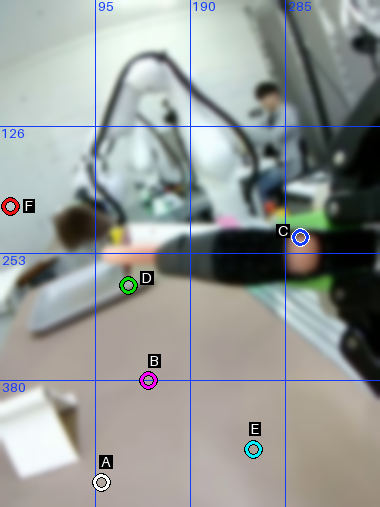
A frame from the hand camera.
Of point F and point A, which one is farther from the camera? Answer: Point F.
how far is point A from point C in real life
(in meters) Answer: About 0.384m.
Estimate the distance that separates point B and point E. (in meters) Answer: About 0.216m.
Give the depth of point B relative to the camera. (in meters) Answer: About 0.479m.
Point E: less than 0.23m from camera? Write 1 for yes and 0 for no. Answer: 0
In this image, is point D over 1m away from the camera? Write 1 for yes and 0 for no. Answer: 0
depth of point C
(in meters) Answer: About 0.102m.
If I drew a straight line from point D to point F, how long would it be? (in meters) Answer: About 3.613m.
